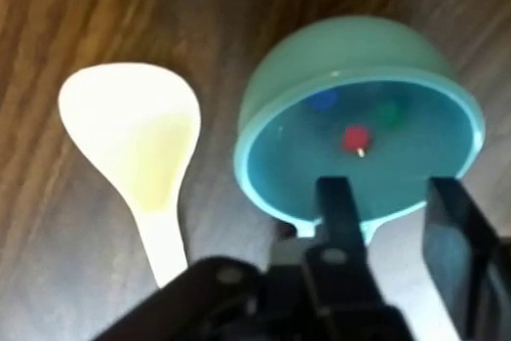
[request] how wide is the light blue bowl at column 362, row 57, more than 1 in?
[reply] yep
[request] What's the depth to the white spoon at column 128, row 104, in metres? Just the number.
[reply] 0.195
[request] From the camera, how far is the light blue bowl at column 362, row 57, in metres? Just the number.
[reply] 0.160
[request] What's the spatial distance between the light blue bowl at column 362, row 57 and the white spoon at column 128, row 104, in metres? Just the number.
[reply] 0.069
